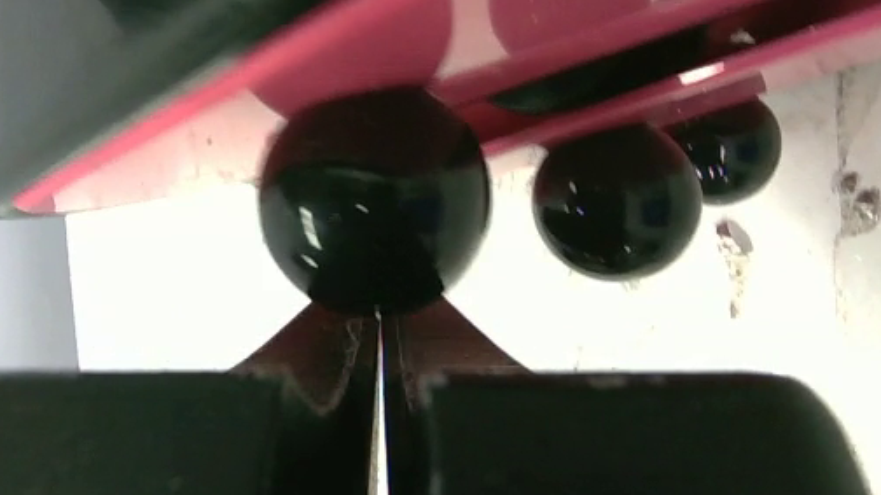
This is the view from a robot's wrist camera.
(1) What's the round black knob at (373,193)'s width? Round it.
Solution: 1 inch.
